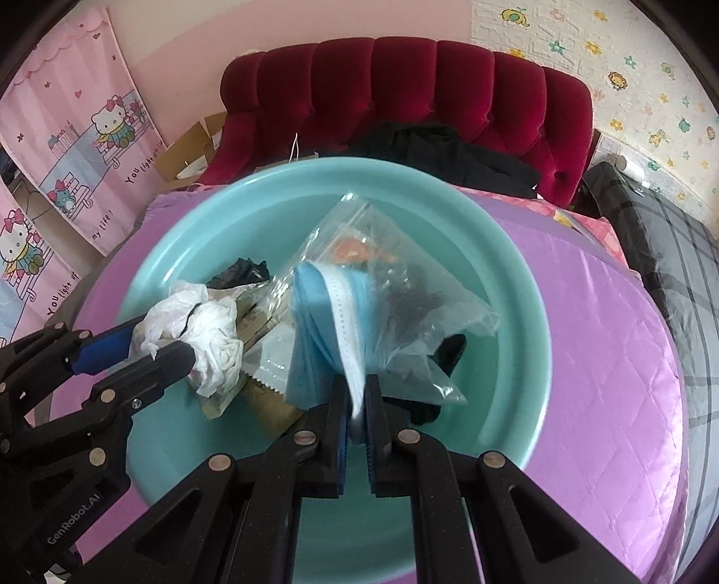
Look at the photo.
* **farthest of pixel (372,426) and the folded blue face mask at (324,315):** the folded blue face mask at (324,315)
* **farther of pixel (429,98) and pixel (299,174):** pixel (429,98)
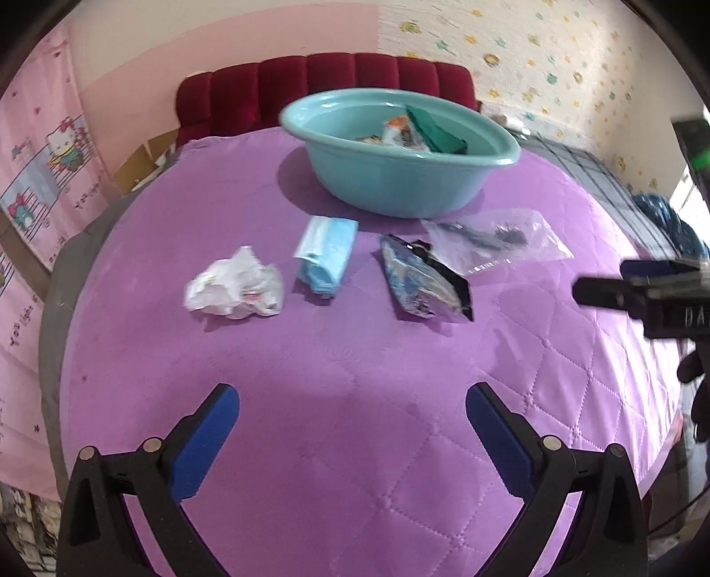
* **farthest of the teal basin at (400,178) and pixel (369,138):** pixel (369,138)
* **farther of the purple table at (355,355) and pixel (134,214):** pixel (134,214)
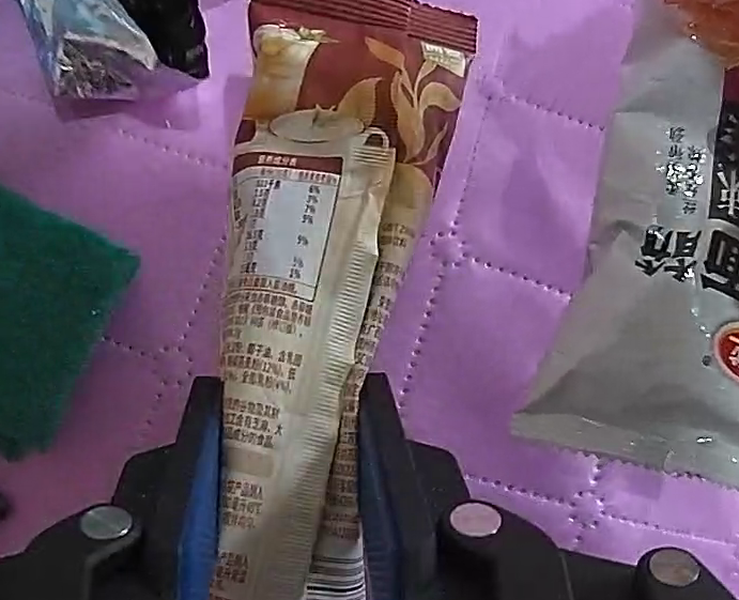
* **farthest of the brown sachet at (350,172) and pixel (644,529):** pixel (644,529)
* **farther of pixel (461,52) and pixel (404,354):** pixel (404,354)
